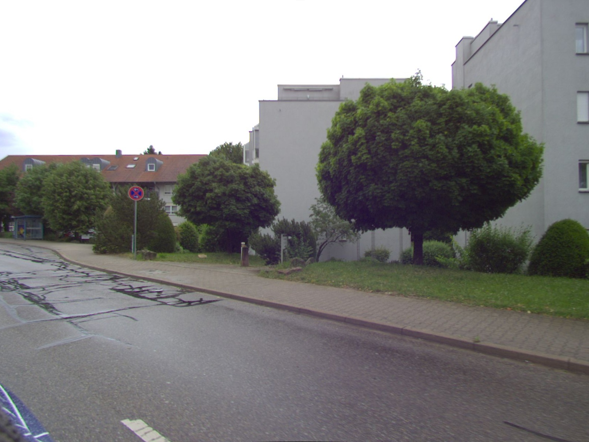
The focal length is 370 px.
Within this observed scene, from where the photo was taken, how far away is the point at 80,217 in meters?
33.1

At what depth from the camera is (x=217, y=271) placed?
1115cm

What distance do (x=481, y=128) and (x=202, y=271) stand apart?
871 centimetres

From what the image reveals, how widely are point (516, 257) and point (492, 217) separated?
4760 millimetres

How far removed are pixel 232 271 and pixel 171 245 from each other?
50.4ft

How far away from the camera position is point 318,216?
27477 millimetres

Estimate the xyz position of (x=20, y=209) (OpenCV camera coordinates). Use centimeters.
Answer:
(-2787, -116, 3811)

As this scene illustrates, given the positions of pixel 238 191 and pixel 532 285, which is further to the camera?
pixel 238 191

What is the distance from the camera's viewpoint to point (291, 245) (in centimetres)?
1142

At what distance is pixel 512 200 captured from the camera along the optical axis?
11.3m

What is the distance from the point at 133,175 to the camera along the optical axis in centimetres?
5317

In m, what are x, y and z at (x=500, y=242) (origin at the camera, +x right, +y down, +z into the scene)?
(7.63, 0.78, 13.43)

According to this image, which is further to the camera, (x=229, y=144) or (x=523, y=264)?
(x=229, y=144)

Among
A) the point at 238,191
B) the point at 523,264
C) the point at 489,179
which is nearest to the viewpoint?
the point at 489,179

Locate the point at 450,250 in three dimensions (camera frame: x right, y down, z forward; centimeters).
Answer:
(793, 145, 1847)

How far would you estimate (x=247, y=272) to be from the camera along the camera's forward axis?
1084 cm

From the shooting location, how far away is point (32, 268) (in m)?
12.4

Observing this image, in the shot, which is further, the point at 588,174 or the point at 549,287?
the point at 588,174

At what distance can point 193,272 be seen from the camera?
1103cm

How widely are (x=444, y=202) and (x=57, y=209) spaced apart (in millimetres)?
33833

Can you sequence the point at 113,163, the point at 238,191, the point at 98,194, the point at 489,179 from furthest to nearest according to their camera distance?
the point at 113,163
the point at 98,194
the point at 238,191
the point at 489,179

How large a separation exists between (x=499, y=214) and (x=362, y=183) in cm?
422

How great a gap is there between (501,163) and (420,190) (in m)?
2.13
